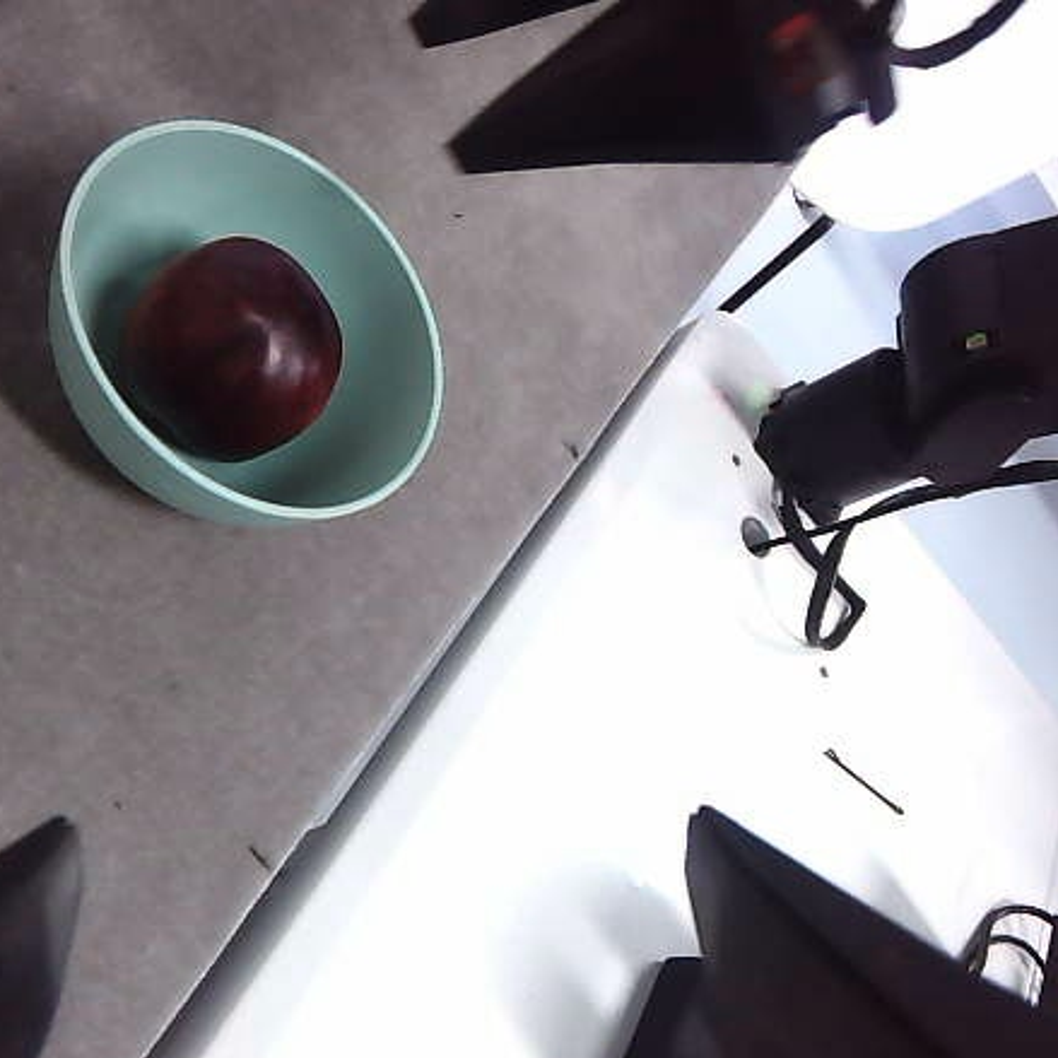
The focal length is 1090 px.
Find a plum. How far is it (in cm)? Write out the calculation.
Location: (230, 348)
Edge pixels: (160, 272), (310, 422)
Apparent span = √((310 - 160)² + (422 - 272)²) = 212 px
Physical span ≈ 5.8 cm
Depth = focal length × physical span / apparent span = 1090 × 5.8 / 212 = 29.8 cm
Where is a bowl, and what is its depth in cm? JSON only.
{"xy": [406, 459], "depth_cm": 32.0}
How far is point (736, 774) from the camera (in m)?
0.451
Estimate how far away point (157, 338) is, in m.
0.304
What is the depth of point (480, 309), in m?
0.441
